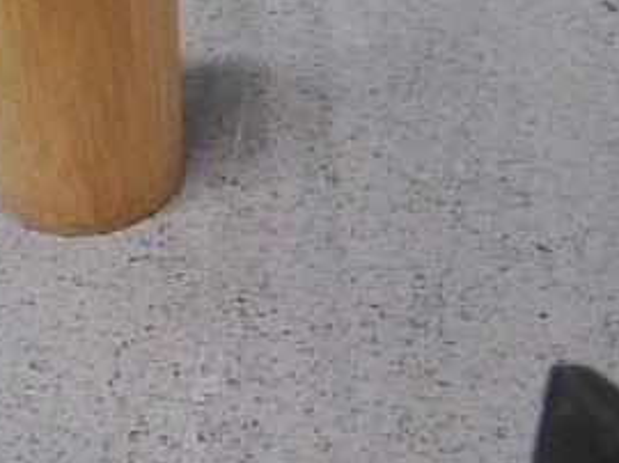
- The spot at [143, 83] is how far from the camera?
- Approximately 15.4 in
- Please tell me the depth of the spot at [262, 205] as seen from the camera.
- Approximately 17.6 in
- Estimate the camera's range to the spot at [257, 44].
- Approximately 20.7 in
